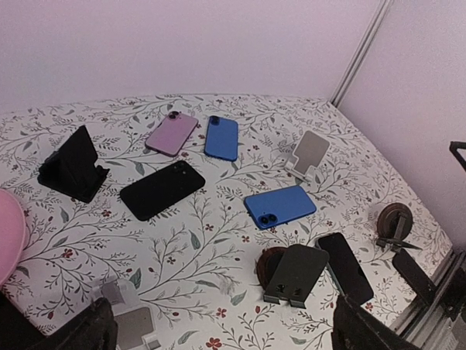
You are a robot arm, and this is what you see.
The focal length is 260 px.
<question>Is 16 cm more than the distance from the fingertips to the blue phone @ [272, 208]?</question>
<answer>No</answer>
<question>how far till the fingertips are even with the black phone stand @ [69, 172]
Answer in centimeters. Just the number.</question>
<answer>25.0</answer>
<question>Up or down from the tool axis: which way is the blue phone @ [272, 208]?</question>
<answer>down</answer>
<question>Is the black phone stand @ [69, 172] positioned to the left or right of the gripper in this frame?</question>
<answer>left</answer>
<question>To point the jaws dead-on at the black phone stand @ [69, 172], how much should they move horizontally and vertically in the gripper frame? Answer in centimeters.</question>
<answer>left by 22.5, then down by 4.6</answer>
